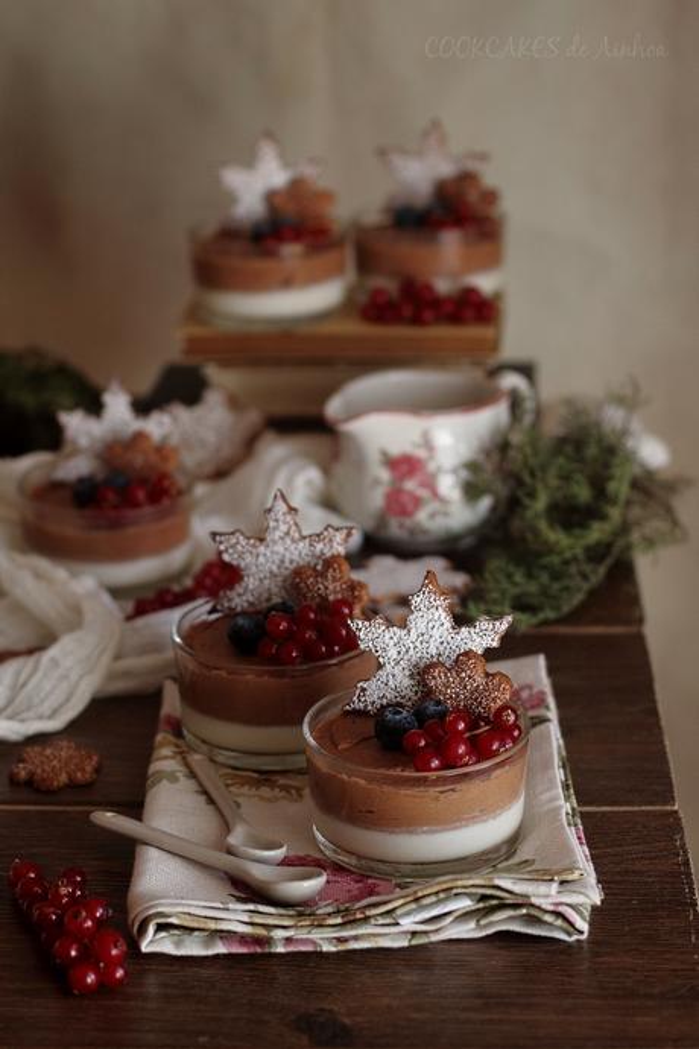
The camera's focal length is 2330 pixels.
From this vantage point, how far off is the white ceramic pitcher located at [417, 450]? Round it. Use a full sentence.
The camera sees the white ceramic pitcher located at [417, 450] at a depth of 47 inches.
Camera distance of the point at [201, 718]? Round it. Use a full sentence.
From the look of it, the point at [201, 718] is 38 inches from the camera.
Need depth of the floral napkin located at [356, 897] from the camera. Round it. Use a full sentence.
From the viewpoint of this photo, the floral napkin located at [356, 897] is 34 inches away.
